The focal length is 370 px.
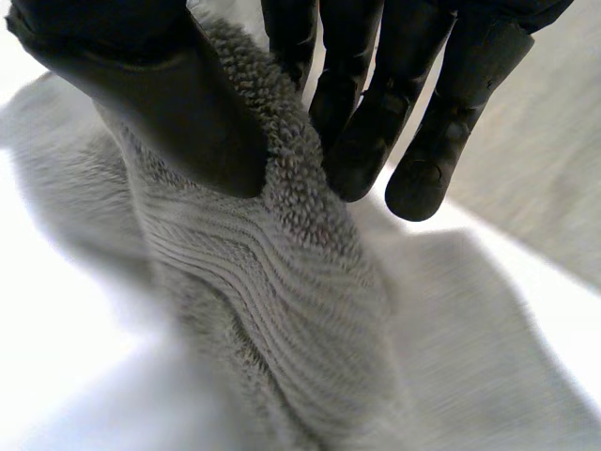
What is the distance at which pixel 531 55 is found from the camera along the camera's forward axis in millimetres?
571

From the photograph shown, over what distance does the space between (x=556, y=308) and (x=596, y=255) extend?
0.185m

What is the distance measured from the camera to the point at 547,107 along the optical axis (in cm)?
56.4

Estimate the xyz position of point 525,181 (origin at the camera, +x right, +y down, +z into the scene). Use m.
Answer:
(0.369, -0.066, 0.594)

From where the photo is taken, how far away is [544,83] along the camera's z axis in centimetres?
56.2

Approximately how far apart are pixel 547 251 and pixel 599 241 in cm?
6.6

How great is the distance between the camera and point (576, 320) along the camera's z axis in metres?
0.426

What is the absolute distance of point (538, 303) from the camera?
42.0 cm

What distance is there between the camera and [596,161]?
0.531 metres

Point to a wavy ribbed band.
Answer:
[254, 272]

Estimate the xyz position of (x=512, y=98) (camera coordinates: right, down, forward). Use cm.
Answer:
(34.8, -20.1, 59.4)

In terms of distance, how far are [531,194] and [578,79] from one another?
177 millimetres

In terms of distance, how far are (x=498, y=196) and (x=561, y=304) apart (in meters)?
0.230

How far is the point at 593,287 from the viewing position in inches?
21.43

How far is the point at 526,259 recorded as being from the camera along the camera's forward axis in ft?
1.812

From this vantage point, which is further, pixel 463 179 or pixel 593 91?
pixel 463 179
